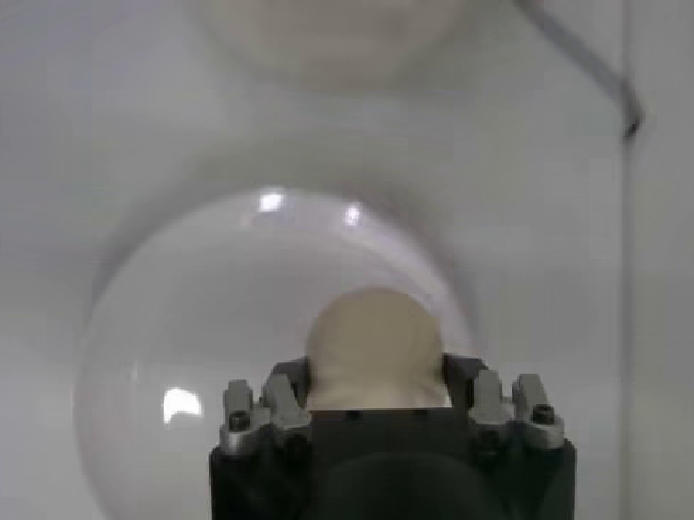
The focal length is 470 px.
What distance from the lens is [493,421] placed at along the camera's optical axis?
0.150 metres

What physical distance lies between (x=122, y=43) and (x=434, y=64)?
10.87 inches

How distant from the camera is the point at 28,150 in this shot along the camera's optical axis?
0.390 meters

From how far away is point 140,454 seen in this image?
363 millimetres

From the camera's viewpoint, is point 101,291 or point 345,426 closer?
point 345,426

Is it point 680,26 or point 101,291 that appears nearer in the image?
point 101,291

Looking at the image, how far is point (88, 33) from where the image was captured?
0.406m

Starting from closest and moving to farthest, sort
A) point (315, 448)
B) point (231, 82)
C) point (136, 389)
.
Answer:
1. point (315, 448)
2. point (136, 389)
3. point (231, 82)

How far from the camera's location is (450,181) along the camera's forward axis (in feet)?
1.385

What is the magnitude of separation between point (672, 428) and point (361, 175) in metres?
0.369

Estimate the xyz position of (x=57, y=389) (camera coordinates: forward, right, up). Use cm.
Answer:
(37.0, -22.7, -10.1)

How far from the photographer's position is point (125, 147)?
1.305 ft

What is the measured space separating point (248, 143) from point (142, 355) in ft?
0.640

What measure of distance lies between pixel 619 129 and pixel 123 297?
18.65 inches

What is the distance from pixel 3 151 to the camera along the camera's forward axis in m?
0.388

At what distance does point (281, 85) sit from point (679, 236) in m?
0.404

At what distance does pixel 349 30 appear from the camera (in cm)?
42.7

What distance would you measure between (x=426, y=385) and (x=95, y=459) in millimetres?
271

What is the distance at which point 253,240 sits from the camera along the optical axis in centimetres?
38.6

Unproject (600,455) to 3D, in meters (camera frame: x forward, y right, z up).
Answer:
(0.405, 0.228, -0.177)

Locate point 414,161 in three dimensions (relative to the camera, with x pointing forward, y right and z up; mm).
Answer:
(421, 62, 89)

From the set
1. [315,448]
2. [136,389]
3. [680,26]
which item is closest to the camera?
[315,448]
